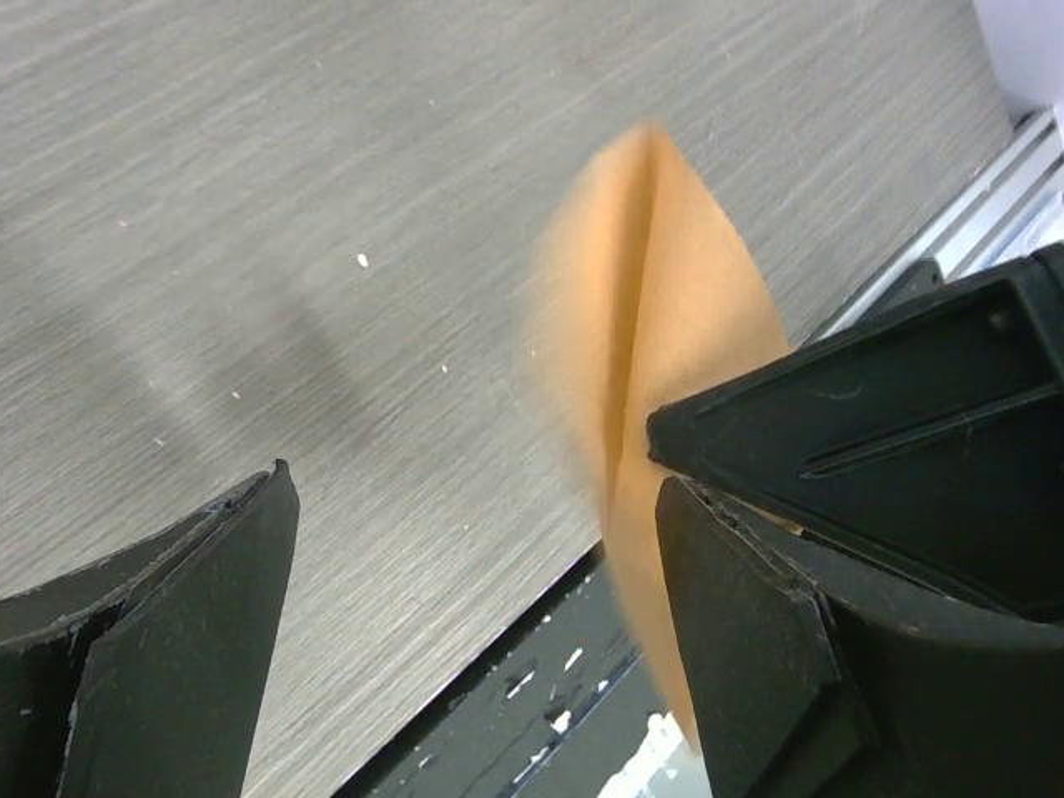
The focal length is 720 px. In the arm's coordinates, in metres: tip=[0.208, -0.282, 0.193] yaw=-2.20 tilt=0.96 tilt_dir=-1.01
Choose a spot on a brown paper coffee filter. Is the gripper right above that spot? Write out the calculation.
Brown paper coffee filter: pixel (654, 311)
Where the gripper would land: (288, 439)
Gap right in the image ≈ 0.044 m
Gap up in the image ≈ 0.040 m
Image right, in the arm's axes = (cos(yaw), sin(yaw)) = (cos(-2.20), sin(-2.20)) = (-0.589, -0.808)
Image up, in the arm's axes = (-sin(yaw), cos(yaw)) = (0.808, -0.589)
Move = gap right × image right + gap up × image up = 0.044 × (-0.589, -0.808) + 0.040 × (0.808, -0.589) = (0.006, -0.059) m
New position = tip + move = (0.208, -0.282) + (0.006, -0.059) = (0.214, -0.341) m
Length of the move = √(0.006² + (-0.059)²) = 0.059 m
Lined up (within 0.02 m)? 0.059 ≥ 0.02, so no
